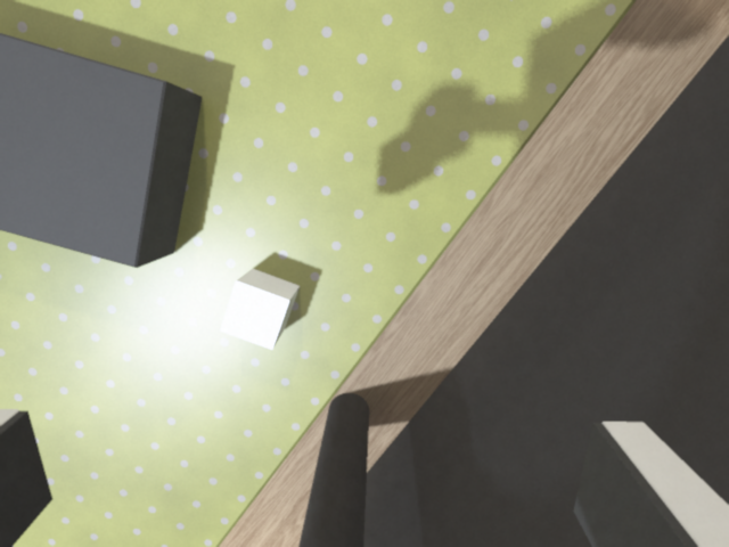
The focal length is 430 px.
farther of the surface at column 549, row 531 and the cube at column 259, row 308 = The surface at column 549, row 531.
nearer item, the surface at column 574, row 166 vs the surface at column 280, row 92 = The surface at column 280, row 92.
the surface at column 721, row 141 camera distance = 59.5 centimeters.
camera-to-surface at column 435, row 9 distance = 18.9 centimeters.
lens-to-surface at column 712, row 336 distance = 42.7 centimeters.
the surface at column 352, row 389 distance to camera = 93.3 centimeters.
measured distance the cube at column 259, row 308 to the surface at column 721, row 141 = 70.0 centimeters.
